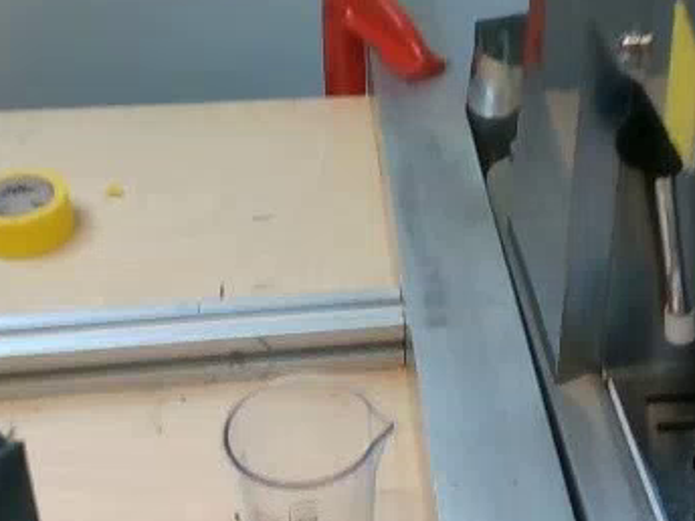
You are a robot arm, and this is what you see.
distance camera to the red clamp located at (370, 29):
0.757 meters
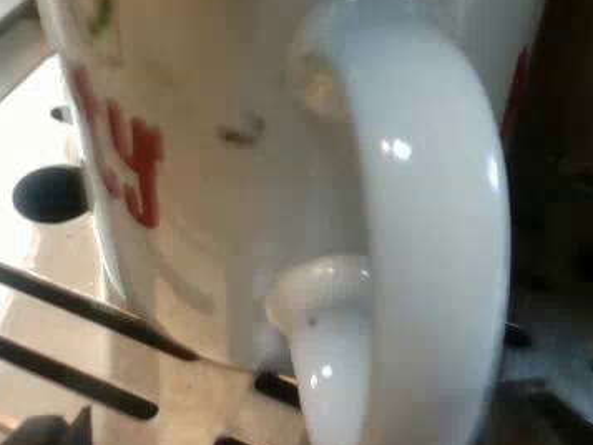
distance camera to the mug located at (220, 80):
0.144 meters
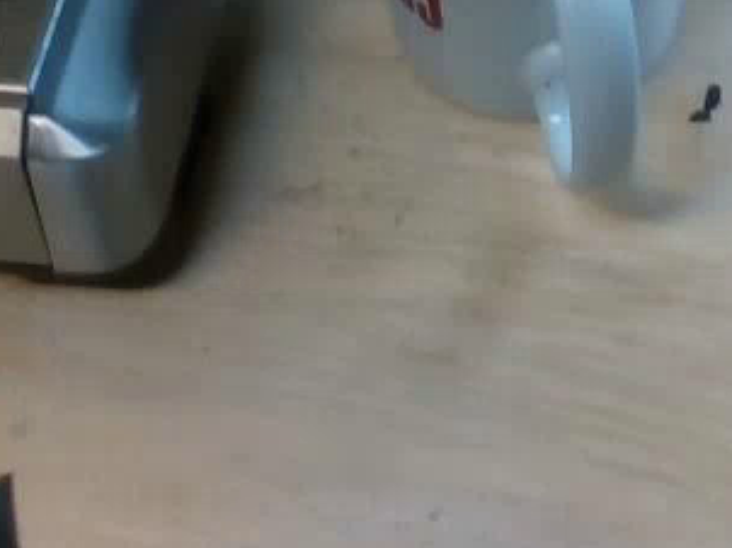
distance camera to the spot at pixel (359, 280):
0.380 meters
